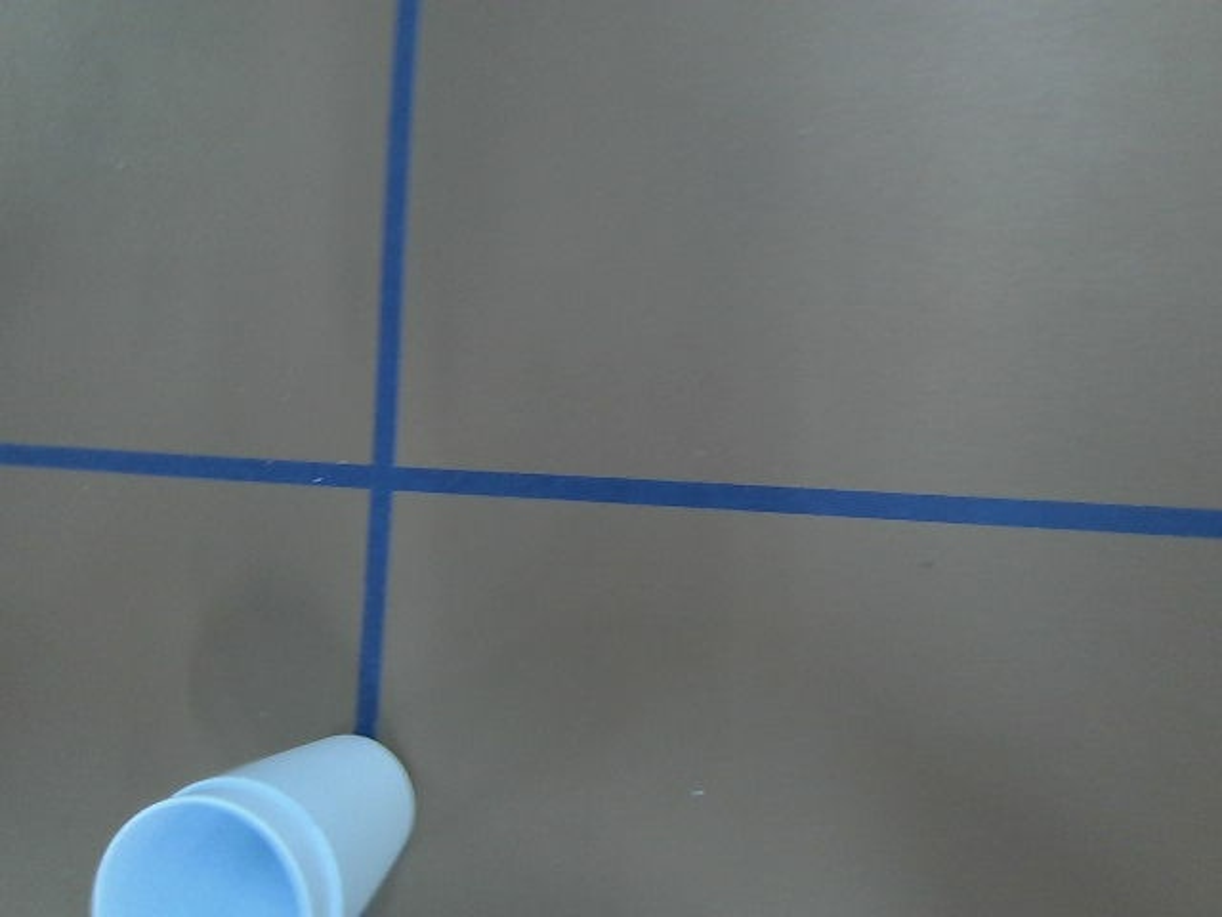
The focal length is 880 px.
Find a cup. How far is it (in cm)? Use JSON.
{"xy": [298, 831], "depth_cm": 27.6}
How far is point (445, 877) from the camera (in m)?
0.359
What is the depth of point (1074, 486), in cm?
31.8
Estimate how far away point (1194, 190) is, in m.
0.311
